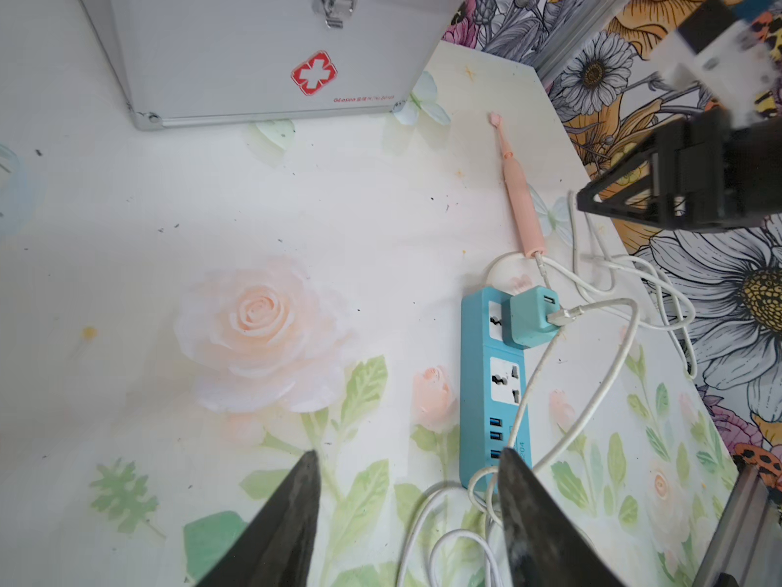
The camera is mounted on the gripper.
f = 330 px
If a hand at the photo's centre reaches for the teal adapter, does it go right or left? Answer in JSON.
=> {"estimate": "right"}
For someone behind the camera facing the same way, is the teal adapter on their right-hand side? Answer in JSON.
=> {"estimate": "yes"}
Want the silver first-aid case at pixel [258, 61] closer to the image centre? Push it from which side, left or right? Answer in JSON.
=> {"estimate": "left"}
